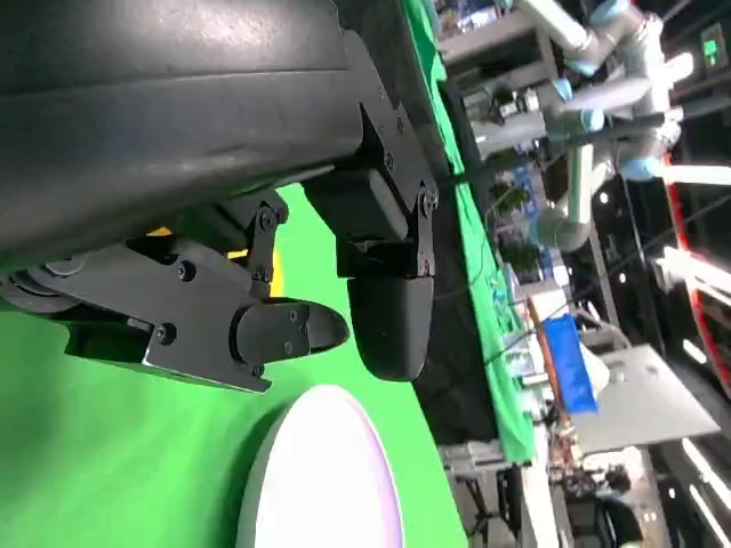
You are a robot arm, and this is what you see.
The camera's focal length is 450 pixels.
Relative to the camera, the plate located at (327, 480) sits at a depth of three hundred thirteen millimetres.
The camera's distance to the surface at (43, 478) comes out to one hundred forty-nine millimetres.
The surface at (597, 299) appears at a camera distance of five thousand six hundred eighty-one millimetres.
The estimated depth of the surface at (562, 317) from the camera is one thousand one hundred forty-one millimetres.
As far as I can tell, the surface at (264, 117) is seventy-three millimetres from the camera.
The straight-line distance between the plate located at (327, 480) and the surface at (562, 317) is nine hundred seventy-six millimetres.
The distance between the lens and the surface at (13, 441) is one hundred forty-three millimetres.
The distance from the camera to the surface at (576, 353) exceeds that to the surface at (368, 45) by one hundred eighty-six millimetres.
